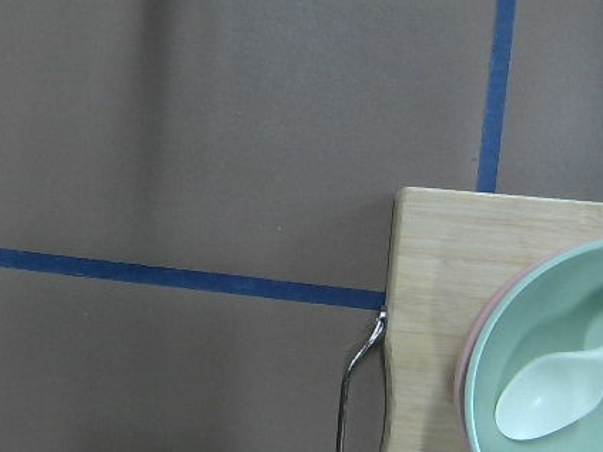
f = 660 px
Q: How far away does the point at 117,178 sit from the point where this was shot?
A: 0.351 m
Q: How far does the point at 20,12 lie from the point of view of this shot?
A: 0.358 m
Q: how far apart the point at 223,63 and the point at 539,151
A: 0.174 m
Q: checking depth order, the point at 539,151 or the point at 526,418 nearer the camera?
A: the point at 526,418
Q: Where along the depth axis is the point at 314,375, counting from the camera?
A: 0.344 m
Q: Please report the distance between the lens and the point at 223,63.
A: 0.359 m
